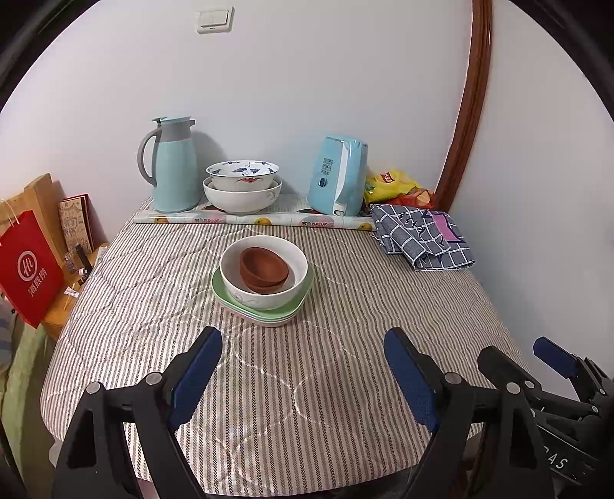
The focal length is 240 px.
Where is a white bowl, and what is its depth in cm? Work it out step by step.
Pixel: (284, 248)
Opposite edges: (221, 272), (306, 272)
Apparent size = 306 − 221 = 85 px
True size ≈ 11.7 cm
Distance = focal length × true size ÷ apparent size = 240 × 11.7 ÷ 85 = 33.0 cm
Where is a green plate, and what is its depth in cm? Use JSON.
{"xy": [278, 314], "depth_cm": 30.2}
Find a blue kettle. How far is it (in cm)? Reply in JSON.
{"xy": [177, 189], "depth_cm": 49.2}
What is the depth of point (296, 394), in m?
0.258
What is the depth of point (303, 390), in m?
0.263
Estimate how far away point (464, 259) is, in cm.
49.9
